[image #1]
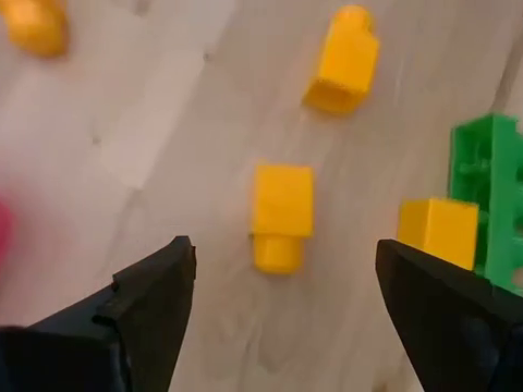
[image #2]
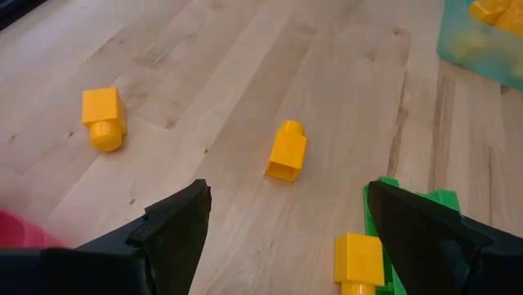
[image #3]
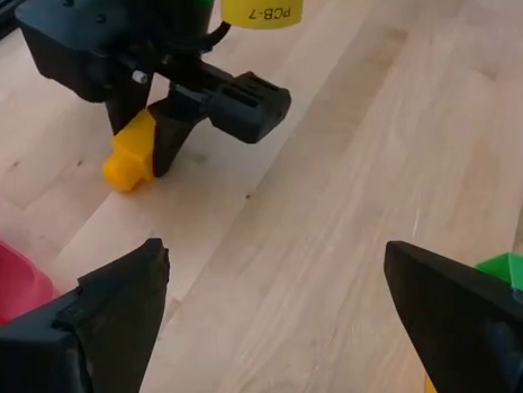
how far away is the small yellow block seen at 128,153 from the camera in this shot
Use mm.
261 mm
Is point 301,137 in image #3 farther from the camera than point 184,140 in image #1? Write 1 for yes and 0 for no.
1
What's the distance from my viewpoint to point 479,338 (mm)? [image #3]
72 mm
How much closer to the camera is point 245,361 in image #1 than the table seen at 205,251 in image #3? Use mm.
53 mm
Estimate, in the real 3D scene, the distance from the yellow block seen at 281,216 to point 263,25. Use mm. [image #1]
131 mm
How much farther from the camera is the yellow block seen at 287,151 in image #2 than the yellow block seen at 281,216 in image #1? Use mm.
66 mm
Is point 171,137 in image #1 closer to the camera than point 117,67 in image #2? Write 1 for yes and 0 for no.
1
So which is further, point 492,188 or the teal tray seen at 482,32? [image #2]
The teal tray seen at 482,32
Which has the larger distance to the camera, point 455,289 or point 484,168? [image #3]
Point 484,168
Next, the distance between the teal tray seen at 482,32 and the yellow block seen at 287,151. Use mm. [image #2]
346 mm
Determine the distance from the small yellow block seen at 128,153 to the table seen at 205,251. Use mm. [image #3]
90 mm
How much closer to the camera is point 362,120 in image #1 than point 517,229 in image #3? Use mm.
54 mm
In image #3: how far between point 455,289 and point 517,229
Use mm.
268 mm
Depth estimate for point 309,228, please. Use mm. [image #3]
278 mm
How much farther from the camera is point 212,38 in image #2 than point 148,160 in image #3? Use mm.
100 mm
